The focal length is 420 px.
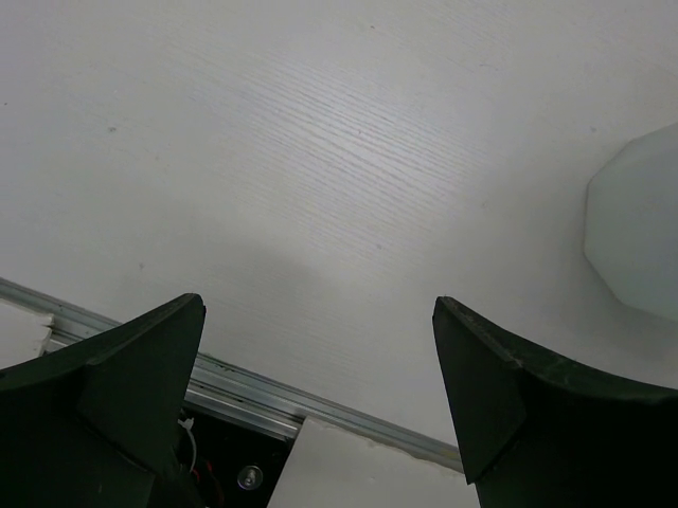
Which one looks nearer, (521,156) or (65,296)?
(65,296)

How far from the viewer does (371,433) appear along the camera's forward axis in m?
0.35

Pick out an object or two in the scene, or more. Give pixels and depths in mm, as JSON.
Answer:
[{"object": "white table", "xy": [318, 159], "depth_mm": 331}]

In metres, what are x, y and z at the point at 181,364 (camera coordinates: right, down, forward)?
(-0.047, 0.033, 0.130)

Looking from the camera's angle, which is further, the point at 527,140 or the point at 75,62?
the point at 527,140

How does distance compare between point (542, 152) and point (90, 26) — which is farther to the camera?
point (542, 152)

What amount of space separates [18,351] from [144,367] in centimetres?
27.1

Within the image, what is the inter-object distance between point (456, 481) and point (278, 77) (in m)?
0.37

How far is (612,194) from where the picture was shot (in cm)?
33.0

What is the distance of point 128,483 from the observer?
0.10 metres

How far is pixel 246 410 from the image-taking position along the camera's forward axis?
0.33m

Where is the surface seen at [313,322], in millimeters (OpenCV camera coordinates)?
(-15, 52, 338)

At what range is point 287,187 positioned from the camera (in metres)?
0.33

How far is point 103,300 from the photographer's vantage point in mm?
315

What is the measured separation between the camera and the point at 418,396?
0.35m

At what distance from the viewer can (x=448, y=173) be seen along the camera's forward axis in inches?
13.64

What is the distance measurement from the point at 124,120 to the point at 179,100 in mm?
44

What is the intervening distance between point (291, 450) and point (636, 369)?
1.054 ft
